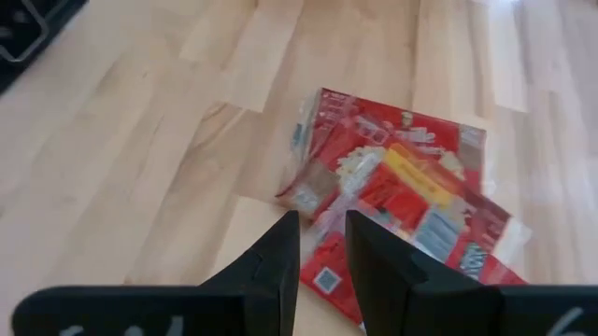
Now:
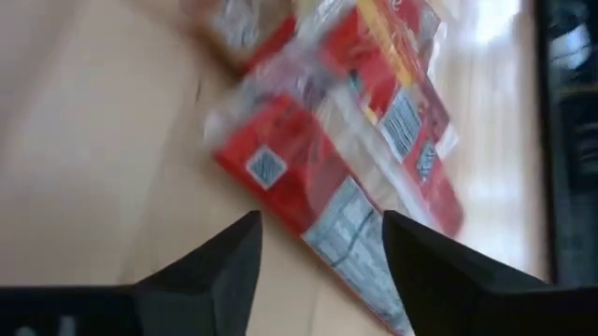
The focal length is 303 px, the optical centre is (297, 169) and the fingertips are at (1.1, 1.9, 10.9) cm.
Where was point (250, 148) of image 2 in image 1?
[317, 269]
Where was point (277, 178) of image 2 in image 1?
[334, 286]
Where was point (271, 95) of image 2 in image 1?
[325, 235]
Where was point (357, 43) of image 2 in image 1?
[384, 187]
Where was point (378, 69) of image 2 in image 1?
[405, 200]
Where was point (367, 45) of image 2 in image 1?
[393, 185]
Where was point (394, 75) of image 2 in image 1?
[423, 199]
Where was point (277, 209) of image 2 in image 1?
[340, 308]
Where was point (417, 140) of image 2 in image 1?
[456, 245]
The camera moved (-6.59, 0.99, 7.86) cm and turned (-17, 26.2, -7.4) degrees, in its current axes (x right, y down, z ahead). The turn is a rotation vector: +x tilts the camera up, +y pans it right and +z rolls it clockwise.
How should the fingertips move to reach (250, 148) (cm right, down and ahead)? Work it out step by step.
Match in image 1: (317, 269)
Lens distortion: small
Corrected for the turn = (317, 269) rotated by (17, -26.2, 7.4) degrees = (166, 171)
Parallax in x = 166 - 250 = -84 px
Pixels from centre = 166 - 297 = -131 px
Depth = (focal length × move right - pixels from centre × move ahead) / parallax = (303 × (-6.59) - (-131) × 7.86) / (-84) = (-1996.77 - (-1029.66)) / (-84) = -967.11 / (-84) = 11.5 cm
Right of the camera = (x - centre x) × depth / focal length = (250 - 297) × 11.5 / 303 = -1.8 cm
Down from the camera = (y - centre y) × depth / focal length = (148 - 169) × 11.5 / 303 = -0.8 cm
Offset = (right, down, depth) - fingertips = (-1.8, -0.8, 11.5) - (1.1, 1.9, 10.9) = (-2.9, -2.7, 0.6) cm
Between the fingers? no
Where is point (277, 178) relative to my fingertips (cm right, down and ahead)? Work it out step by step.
Match in image 1: (334, 286)
Lens distortion: small
Corrected for the turn = (334, 286) rotated by (17, -26.2, 7.4) degrees = (183, 188)
Parallax in x = 183 - 277 = -94 px
Pixels from centre = 183 - 297 = -114 px
Depth = (focal length × move right - pixels from centre × move ahead) / parallax = (303 × (-6.59) - (-114) × 7.86) / (-94) = (-1996.77 - (-896.04)) / (-94) = -1100.73 / (-94) = 11.7 cm
Right of the camera = (x - centre x) × depth / focal length = (277 - 297) × 11.7 / 303 = -0.8 cm
Down from the camera = (y - centre y) × depth / focal length = (178 - 169) × 11.7 / 303 = 0.3 cm
Offset = (right, down, depth) - fingertips = (-0.8, 0.3, 11.7) - (1.1, 1.9, 10.9) = (-1.9, -1.6, 0.8) cm
Between the fingers? maybe
